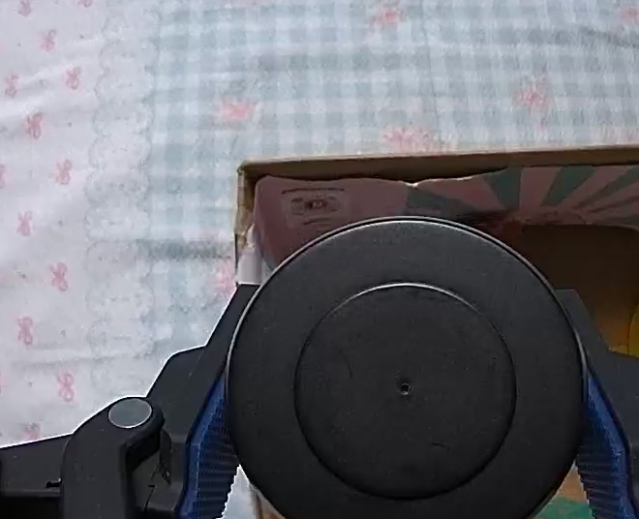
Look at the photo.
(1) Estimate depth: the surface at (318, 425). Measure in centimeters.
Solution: 7.4cm
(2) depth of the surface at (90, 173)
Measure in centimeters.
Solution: 32.2cm
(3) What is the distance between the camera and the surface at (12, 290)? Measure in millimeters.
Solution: 311mm
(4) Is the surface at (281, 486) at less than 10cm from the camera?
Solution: yes
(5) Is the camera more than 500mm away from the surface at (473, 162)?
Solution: no
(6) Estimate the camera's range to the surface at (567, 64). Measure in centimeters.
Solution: 32.5cm
